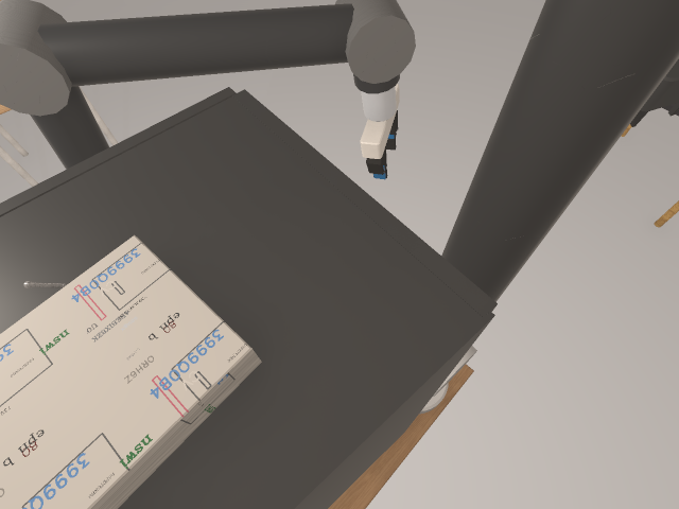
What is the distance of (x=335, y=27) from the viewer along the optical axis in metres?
0.475

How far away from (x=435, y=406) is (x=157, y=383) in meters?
0.559

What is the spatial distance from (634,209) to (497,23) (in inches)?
58.81

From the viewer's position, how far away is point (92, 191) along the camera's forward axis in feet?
0.960

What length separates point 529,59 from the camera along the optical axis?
0.653 feet

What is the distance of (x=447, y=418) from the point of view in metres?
1.268

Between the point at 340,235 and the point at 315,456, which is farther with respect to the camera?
the point at 340,235

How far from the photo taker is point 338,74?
223.5 cm

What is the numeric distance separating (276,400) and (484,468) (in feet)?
4.039

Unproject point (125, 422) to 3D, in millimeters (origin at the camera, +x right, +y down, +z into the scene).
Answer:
(-100, 78, 183)

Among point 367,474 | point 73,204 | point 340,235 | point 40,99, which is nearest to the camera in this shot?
point 340,235

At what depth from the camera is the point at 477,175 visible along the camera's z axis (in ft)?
0.890

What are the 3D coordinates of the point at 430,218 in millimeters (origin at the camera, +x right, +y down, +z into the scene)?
(390, -153, 1683)

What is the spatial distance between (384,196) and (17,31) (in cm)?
144.8

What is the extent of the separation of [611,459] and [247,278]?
4.683 ft

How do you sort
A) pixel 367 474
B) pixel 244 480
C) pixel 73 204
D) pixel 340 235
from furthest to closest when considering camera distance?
pixel 367 474 > pixel 73 204 > pixel 340 235 > pixel 244 480

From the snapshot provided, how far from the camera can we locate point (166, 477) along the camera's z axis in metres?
0.192

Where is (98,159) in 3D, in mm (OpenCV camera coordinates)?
(-191, -75, 310)

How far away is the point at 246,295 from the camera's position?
0.796 ft

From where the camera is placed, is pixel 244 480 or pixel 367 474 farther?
pixel 367 474

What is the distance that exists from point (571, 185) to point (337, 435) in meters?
0.195

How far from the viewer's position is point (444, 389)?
0.659 m

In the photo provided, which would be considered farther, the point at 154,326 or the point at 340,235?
the point at 340,235
